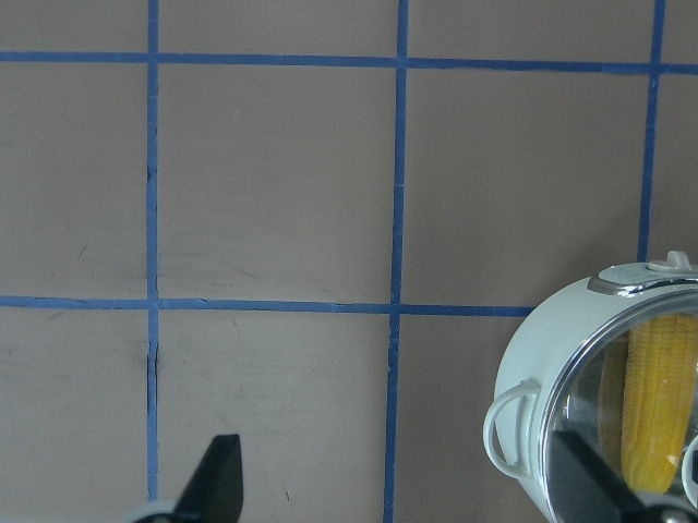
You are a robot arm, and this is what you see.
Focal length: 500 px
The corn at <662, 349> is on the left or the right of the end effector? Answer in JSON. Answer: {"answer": "right"}
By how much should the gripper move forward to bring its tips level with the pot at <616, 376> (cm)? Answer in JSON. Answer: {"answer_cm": 29.5}
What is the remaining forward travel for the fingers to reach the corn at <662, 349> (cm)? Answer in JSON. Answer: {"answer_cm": 24.3}
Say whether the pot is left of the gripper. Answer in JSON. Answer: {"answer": false}
